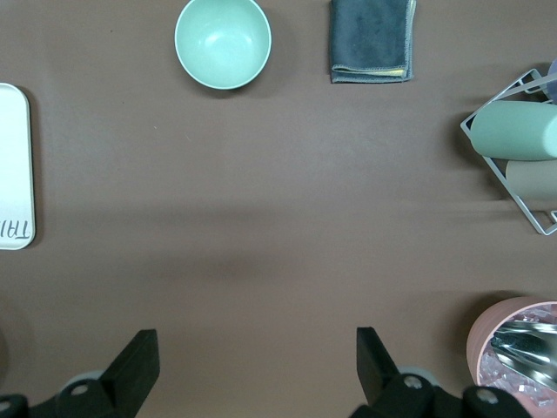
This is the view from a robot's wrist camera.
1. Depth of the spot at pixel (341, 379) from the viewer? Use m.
0.575 m
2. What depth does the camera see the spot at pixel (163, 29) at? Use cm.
51.8 cm
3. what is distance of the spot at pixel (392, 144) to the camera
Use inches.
20.8 in
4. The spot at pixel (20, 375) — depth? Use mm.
588 mm
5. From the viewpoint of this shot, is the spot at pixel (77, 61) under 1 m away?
yes
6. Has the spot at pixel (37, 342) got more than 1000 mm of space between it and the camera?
no
